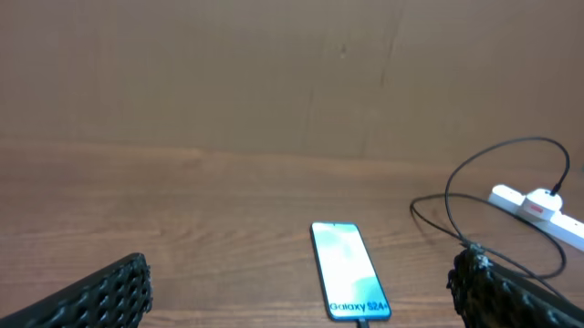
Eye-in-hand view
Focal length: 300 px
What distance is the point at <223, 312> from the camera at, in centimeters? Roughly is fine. 32
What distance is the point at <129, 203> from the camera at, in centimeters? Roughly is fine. 45
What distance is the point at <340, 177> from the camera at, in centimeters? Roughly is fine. 61
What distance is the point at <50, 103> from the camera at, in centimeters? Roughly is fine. 55
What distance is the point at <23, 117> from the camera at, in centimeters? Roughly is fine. 55
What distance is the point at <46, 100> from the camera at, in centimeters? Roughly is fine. 55
